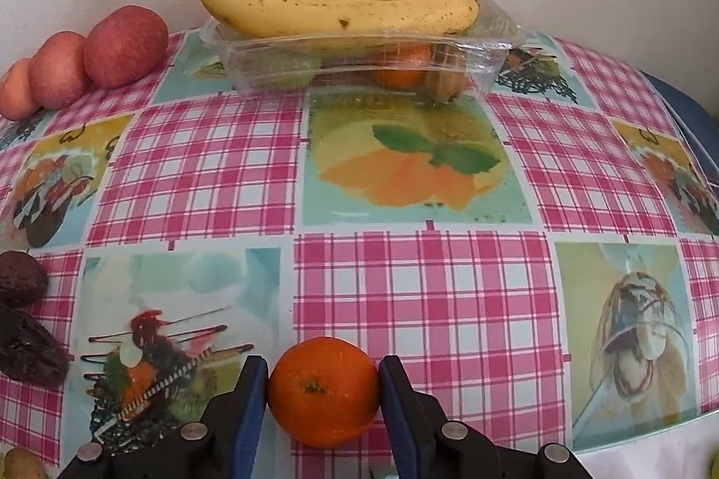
If you cropped inward from the left edge of this photo, which would be cut off first, the orange seen at (x=322, y=389) or the dark brown fruit seen at (x=16, y=278)?

The dark brown fruit.

Printed on a clear overhead transparency and flipped over, which side of the orange seen at (x=322, y=389) would the dark brown fruit seen at (x=16, y=278) show up on, right or left?

Right.

A scanner reads this picture one horizontal line at a time, beginning with the bottom line. Which of the dark brown fruit seen at (x=16, y=278) or the orange seen at (x=322, y=389) does it reach first?

The orange.

